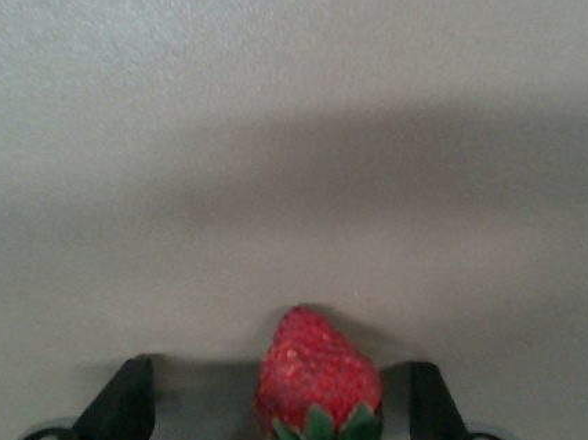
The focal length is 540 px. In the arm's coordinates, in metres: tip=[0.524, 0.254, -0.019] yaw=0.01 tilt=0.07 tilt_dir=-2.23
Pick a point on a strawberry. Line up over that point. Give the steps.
Strawberry: at (319, 392)
Going straight down, the gripper lands at: (285, 381)
Gap right in the image ≈ 0.012 m
Gap up in the image ≈ 0.018 m, ignoring height (the point only appears below the landing spot because of the viewpoint)
Image right, in the arm's axes = (cos(yaw), sin(yaw)) = (cos(0.01), sin(0.01)) = (1.000, 0.010)
Image up, in the arm's axes = (-sin(yaw), cos(yaw)) = (-0.010, 1.000)
Move = gap right × image right + gap up × image up = 0.012 × (1.000, 0.010) + 0.018 × (-0.010, 1.000) = (0.012, 0.018) m
Target = tip + move = (0.524, 0.254) + (0.012, 0.018) = (0.536, 0.272) m
Length of the move = √(0.012² + 0.018²) = 0.022 m
Lined up to begin with (within 0.02 m)? 0.022 ≥ 0.02, so no
